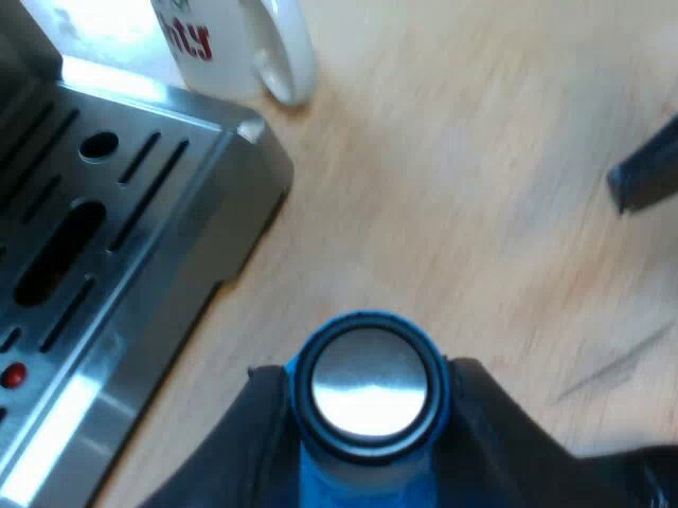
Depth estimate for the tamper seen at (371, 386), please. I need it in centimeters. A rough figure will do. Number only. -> 10
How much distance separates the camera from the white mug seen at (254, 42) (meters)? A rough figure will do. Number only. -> 0.36
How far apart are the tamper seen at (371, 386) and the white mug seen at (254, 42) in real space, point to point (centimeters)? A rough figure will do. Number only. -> 30
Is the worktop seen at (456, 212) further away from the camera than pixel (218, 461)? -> yes
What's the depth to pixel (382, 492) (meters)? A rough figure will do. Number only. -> 0.11
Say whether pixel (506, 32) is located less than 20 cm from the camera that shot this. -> no
